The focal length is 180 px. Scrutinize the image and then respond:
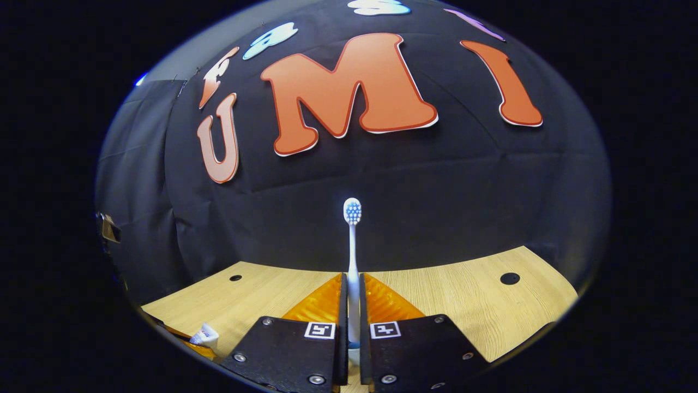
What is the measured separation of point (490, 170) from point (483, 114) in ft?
0.45

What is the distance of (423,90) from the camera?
25.8 cm

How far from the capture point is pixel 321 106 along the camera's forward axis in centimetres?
32.7

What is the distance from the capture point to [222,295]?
376 millimetres

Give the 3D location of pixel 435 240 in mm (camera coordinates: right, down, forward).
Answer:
(207, 108, 377)

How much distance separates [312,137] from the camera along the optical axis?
1.182ft

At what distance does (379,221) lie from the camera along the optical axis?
39.8 centimetres

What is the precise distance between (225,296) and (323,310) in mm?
562

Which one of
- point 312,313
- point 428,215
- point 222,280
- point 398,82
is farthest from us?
point 222,280

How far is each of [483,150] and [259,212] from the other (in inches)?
24.80

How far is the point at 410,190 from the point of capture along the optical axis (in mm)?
350

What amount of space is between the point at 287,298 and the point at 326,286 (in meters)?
0.38

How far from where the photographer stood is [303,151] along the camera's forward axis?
1.254 feet

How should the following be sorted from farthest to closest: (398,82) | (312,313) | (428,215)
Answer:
(428,215), (398,82), (312,313)

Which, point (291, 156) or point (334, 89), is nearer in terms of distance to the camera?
point (334, 89)

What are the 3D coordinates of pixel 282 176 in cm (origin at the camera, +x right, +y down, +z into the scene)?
(-17.6, -7.3, 42.5)

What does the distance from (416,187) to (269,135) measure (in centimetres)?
38.9

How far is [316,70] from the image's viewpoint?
29.4cm

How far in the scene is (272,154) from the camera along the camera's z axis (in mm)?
409

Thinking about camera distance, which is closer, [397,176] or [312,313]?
[312,313]

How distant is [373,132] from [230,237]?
2.365 feet

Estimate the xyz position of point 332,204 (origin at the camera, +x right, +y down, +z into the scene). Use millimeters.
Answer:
(-43, 9, 415)

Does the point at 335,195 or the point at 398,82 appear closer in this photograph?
the point at 398,82
